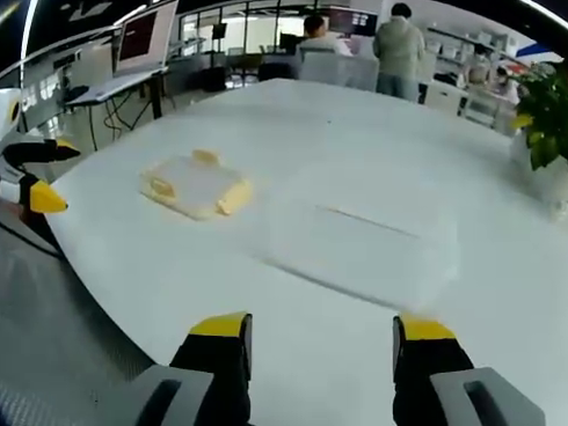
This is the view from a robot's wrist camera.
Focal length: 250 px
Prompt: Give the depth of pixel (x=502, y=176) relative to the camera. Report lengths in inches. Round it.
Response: approximately 17 inches

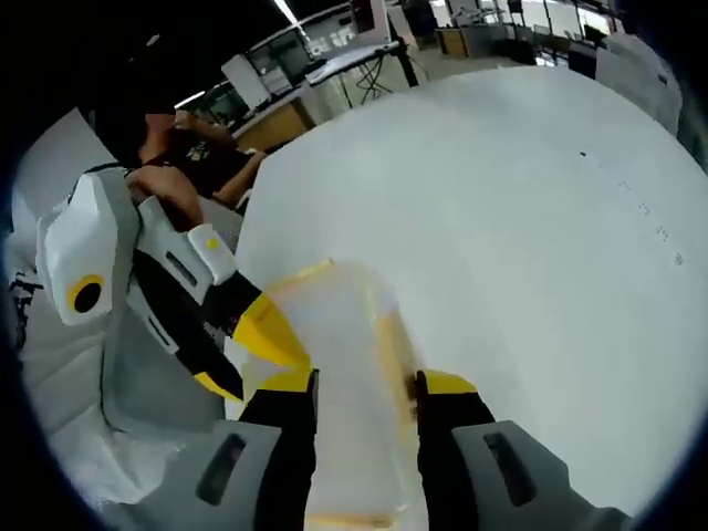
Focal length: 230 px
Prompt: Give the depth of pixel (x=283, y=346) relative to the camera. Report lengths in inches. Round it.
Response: approximately 4 inches

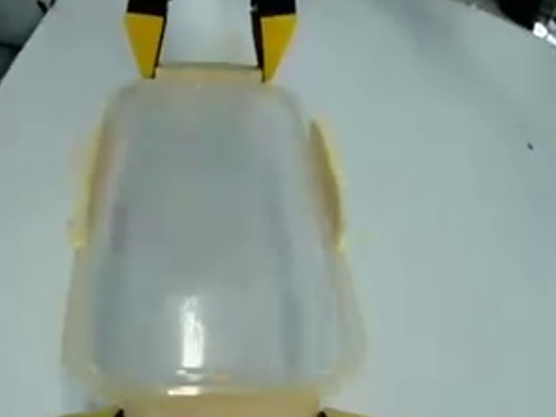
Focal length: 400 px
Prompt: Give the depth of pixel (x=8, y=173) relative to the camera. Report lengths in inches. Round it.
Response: approximately 10 inches

